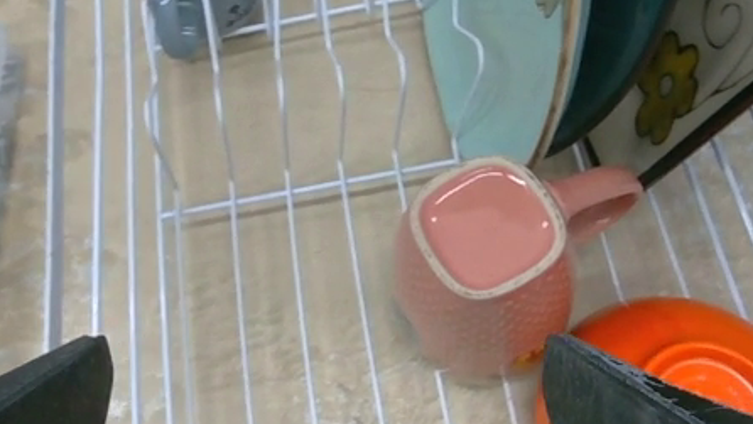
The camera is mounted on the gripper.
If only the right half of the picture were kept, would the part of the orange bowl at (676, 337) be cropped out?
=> No.
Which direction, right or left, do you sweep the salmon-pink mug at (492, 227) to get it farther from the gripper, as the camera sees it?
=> Right.
